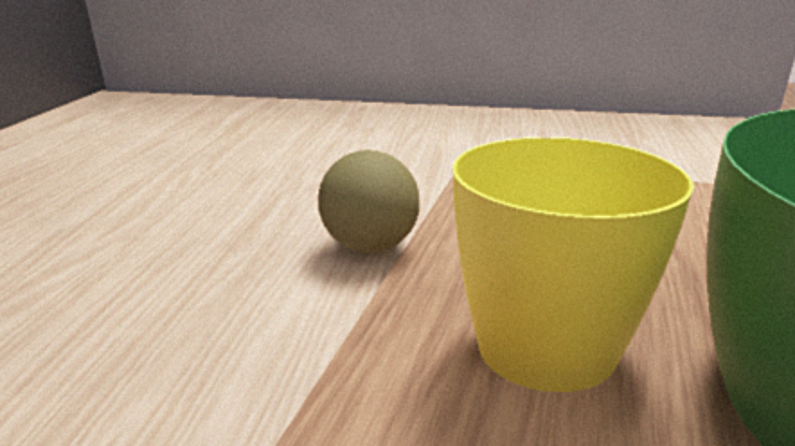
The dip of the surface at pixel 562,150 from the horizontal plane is 87 deg.
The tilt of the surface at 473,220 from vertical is 4 deg.
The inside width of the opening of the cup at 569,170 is 9.7 centimeters.
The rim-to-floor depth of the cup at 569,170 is 8.7 centimeters.
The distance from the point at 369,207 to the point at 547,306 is 14.9 centimeters.
